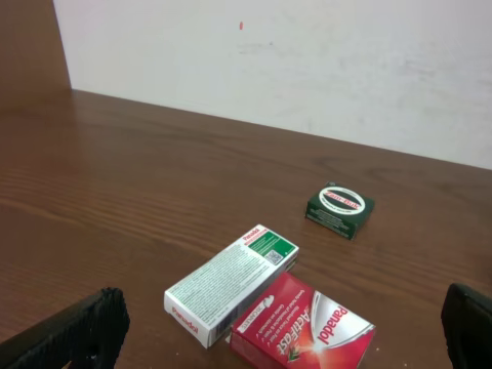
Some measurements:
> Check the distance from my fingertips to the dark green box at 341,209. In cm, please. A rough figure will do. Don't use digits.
Thirty centimetres.
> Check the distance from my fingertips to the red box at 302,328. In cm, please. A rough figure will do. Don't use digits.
Seventeen centimetres.
